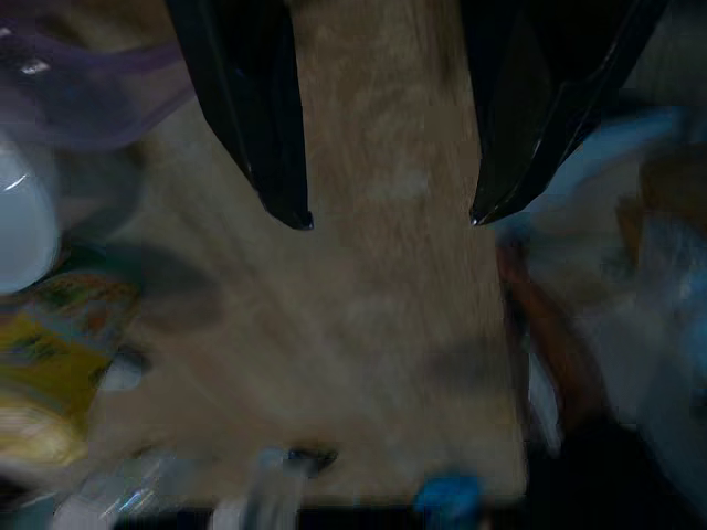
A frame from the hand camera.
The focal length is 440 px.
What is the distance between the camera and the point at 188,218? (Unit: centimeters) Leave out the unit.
25.5
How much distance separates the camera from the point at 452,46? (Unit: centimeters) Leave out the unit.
17.9
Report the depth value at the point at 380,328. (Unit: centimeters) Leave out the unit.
31.6
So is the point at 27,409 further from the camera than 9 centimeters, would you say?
yes
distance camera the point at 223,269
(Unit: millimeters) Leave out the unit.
283
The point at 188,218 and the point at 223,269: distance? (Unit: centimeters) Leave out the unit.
4.3
